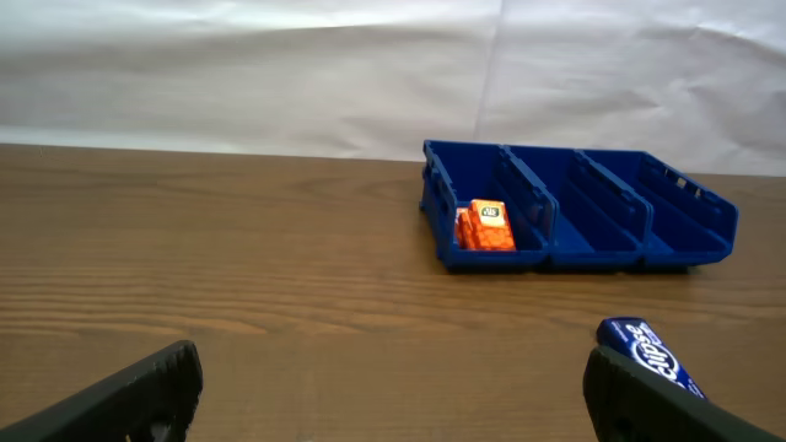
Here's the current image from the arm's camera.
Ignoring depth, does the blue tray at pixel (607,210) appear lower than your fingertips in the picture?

no

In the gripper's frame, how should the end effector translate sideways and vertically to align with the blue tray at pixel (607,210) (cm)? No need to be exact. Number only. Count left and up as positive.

[-22, -11]

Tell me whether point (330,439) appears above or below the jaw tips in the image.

below

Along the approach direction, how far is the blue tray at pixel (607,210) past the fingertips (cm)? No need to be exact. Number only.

34

